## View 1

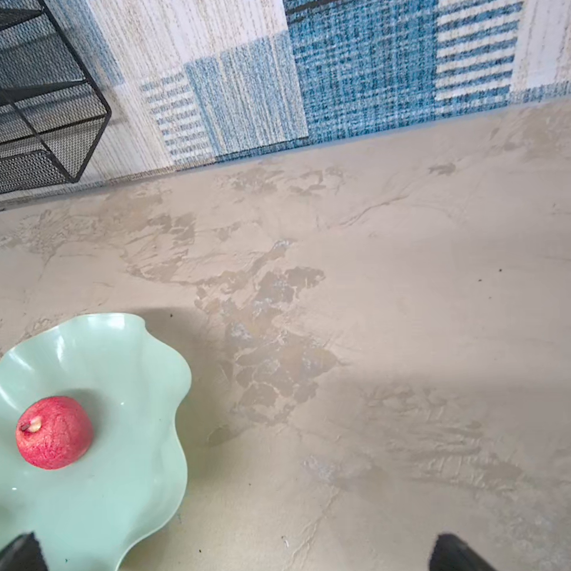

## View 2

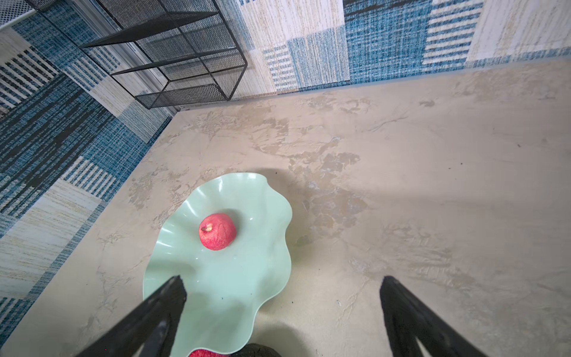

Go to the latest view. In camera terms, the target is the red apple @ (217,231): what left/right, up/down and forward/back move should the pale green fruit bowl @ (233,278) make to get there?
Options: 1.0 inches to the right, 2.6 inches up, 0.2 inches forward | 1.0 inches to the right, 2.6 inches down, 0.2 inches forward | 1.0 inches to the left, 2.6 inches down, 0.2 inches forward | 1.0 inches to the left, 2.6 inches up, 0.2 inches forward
1.0 inches to the left, 2.6 inches up, 0.2 inches forward
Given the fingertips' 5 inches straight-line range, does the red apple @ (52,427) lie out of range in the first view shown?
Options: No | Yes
Yes
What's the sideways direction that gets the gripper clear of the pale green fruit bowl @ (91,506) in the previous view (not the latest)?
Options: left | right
right
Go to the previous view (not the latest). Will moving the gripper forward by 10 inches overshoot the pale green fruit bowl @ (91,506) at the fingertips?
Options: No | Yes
Yes
